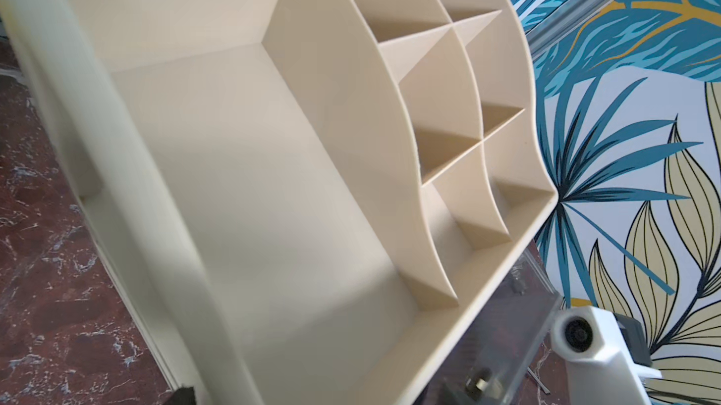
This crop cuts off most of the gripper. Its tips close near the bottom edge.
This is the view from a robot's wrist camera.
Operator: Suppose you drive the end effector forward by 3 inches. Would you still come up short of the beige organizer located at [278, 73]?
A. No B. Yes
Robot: B
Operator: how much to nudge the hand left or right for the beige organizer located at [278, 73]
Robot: Left by 1.9 centimeters
